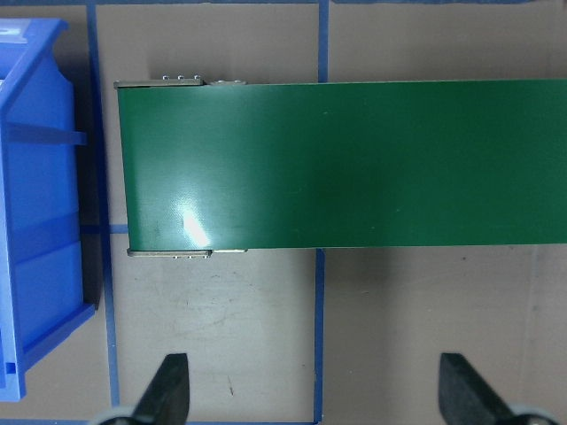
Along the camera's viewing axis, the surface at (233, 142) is 14.7 inches out.
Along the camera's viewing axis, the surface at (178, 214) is 15.0 inches out.
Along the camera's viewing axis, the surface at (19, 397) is 13.1 inches out.
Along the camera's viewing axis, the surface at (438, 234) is 15.1 inches out.
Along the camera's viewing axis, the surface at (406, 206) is 15.0 inches out.
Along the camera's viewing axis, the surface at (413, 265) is 18.1 inches out.
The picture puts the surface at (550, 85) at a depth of 14.3 inches.
